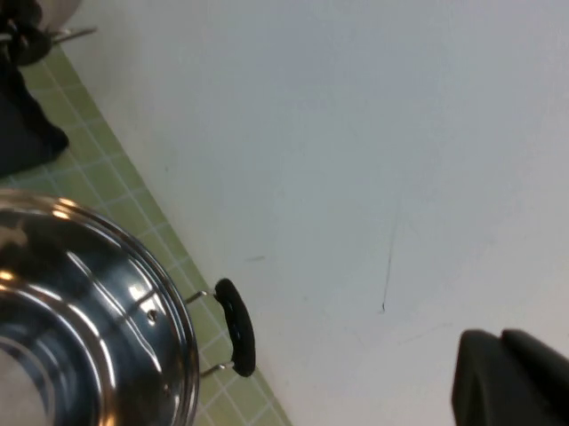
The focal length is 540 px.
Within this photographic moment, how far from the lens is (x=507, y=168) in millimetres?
403

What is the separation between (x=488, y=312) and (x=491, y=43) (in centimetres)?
20.8

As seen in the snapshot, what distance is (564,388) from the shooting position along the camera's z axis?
0.296 feet

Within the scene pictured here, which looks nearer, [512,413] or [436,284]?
[512,413]

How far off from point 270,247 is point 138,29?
0.28m

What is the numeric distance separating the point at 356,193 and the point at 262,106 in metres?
0.13

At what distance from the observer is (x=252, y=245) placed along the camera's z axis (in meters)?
0.58

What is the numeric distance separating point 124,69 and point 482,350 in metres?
0.59

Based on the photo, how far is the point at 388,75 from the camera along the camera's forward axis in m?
0.44

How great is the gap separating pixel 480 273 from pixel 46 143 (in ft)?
1.45

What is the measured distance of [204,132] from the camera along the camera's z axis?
57.8 cm

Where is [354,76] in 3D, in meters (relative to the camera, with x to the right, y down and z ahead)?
(0.061, -0.126, 0.460)

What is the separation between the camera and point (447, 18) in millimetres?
401

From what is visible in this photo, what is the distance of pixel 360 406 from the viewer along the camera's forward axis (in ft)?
1.79

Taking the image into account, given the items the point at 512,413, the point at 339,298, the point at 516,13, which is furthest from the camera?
the point at 339,298

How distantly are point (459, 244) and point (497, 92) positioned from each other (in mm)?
122

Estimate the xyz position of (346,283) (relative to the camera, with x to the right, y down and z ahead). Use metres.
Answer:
(0.061, 0.057, 0.517)

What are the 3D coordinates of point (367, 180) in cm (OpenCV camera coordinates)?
(7.5, -3.9, 47.6)

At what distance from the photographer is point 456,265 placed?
44.5cm

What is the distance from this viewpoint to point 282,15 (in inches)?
19.20

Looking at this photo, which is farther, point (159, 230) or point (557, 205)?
point (159, 230)

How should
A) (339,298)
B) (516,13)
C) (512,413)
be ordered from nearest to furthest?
(512,413) < (516,13) < (339,298)

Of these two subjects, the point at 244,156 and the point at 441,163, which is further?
the point at 244,156
